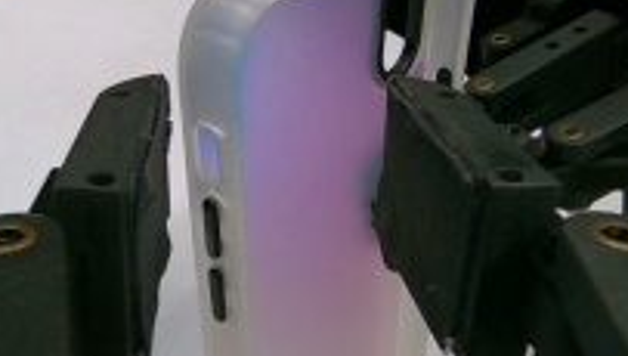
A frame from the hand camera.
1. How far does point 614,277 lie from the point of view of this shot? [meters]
0.073 m
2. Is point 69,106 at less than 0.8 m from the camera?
yes
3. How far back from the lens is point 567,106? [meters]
0.193 m
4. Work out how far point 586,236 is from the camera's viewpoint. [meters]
0.080 m
